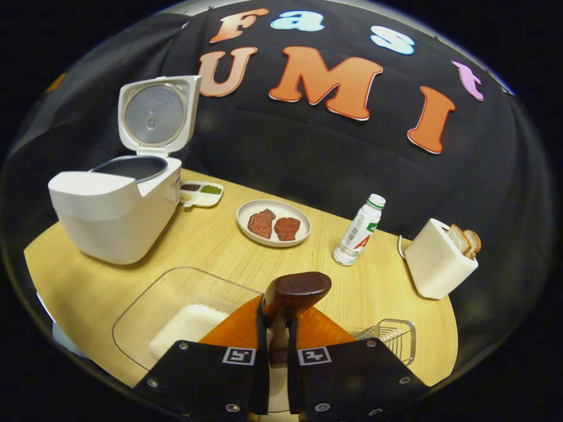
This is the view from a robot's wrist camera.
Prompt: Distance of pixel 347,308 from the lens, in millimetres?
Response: 296

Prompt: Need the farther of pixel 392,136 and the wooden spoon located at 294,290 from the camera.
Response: pixel 392,136

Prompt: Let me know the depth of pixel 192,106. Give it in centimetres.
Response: 30.5

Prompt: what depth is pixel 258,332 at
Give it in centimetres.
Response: 8.2

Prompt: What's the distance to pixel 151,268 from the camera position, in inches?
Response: 10.9

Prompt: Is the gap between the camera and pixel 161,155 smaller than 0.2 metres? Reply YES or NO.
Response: NO

